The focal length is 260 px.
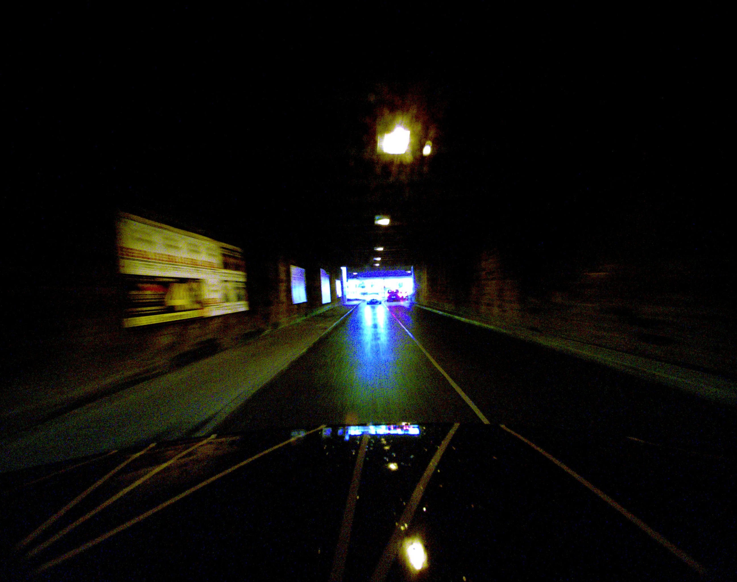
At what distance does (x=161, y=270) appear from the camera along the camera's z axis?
4603 millimetres

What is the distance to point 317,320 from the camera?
1392cm

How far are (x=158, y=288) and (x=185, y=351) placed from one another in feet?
4.44

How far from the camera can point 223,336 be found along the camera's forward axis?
635 cm

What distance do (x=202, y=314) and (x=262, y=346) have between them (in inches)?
90.6

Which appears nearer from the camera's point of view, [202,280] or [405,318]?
[202,280]

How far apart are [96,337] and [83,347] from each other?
223mm

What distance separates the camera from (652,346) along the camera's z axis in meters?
4.53

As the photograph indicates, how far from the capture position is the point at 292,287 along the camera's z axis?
11809 mm

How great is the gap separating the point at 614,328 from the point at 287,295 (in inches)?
414

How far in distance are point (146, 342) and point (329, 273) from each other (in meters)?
18.3

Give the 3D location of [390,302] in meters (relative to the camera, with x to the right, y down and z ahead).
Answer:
(2.70, 1.13, 33.69)

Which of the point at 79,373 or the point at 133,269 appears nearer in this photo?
the point at 79,373

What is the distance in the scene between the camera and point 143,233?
4.29m

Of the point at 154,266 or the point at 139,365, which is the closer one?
the point at 139,365

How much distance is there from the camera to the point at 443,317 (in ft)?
49.6

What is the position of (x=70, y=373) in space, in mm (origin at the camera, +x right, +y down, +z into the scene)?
(-3668, 971, 3168)

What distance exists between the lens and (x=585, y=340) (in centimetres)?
599

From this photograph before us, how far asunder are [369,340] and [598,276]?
6207 mm

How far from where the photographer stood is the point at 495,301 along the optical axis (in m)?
10.5

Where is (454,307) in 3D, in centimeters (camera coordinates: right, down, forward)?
(514, 81, 1579)

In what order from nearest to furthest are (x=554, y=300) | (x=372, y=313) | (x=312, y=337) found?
(x=554, y=300)
(x=312, y=337)
(x=372, y=313)

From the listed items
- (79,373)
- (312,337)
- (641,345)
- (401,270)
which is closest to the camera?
(79,373)
